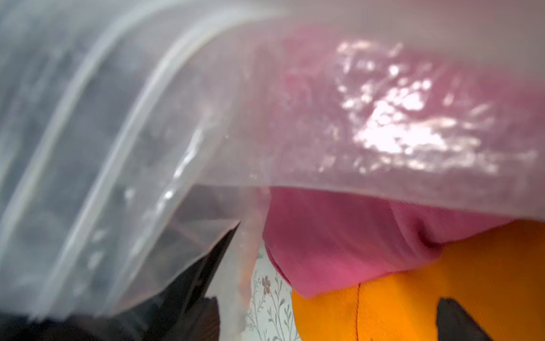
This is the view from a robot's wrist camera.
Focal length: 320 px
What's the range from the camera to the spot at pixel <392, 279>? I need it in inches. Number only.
5.9
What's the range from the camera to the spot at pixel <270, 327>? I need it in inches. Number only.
13.6
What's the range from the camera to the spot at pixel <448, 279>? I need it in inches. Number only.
4.9
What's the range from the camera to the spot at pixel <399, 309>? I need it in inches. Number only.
5.8
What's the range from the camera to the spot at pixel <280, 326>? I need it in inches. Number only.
13.0
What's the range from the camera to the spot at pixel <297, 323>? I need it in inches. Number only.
9.1
